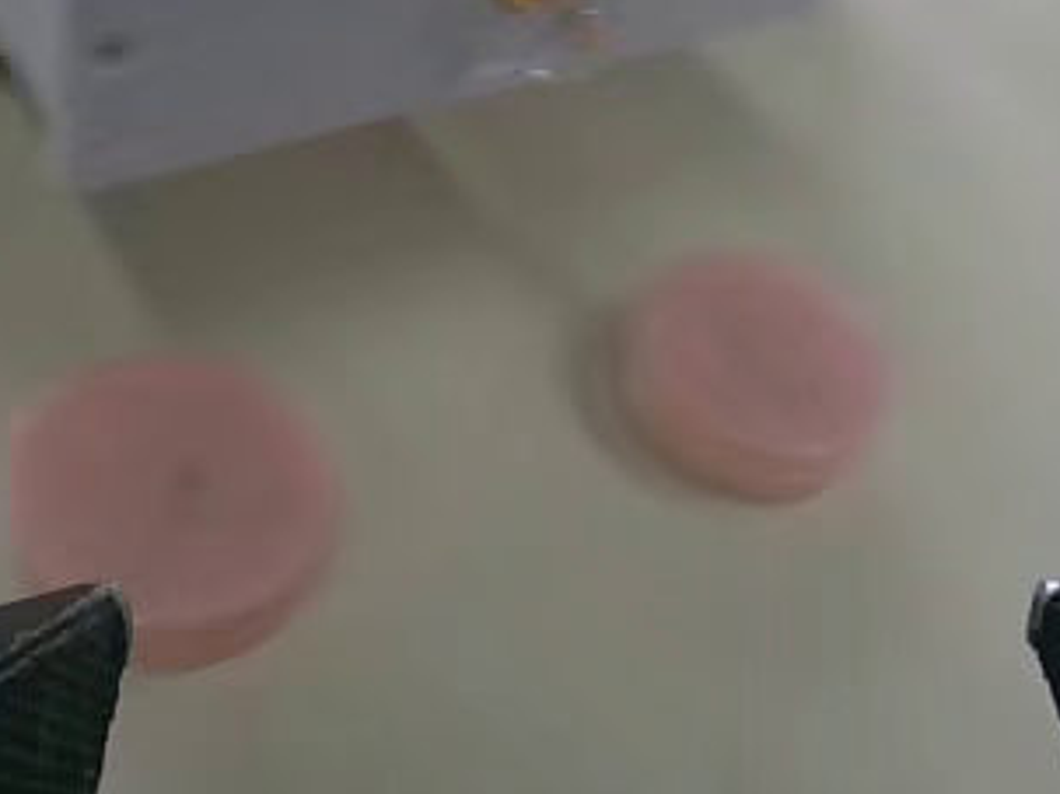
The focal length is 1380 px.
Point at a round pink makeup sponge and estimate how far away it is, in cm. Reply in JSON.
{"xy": [166, 480], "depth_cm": 23.3}
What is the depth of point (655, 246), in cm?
29.8
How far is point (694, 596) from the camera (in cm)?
25.1
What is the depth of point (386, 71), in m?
0.205
